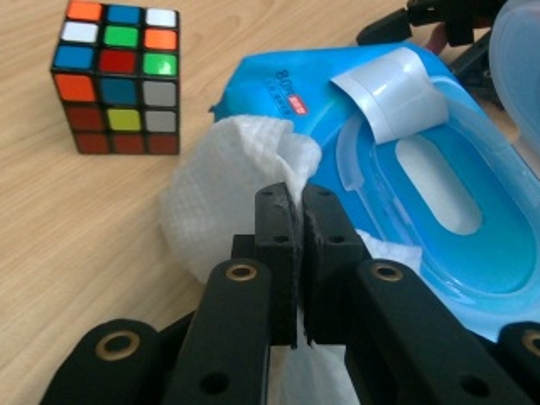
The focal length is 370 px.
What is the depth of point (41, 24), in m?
0.26
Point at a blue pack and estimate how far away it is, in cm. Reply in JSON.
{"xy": [512, 269], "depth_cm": 13.6}
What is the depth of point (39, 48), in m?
0.24
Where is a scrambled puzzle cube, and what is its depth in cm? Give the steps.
Pixel: (115, 63)
Edges: (53, 78), (178, 78)
Size in the image = 178 - 53 = 125 px
Physical size ≈ 5.4 cm
Distance = focal length × physical size / size in the image = 370 × 5.4 / 125 = 16.0 cm
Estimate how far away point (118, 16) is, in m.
0.18
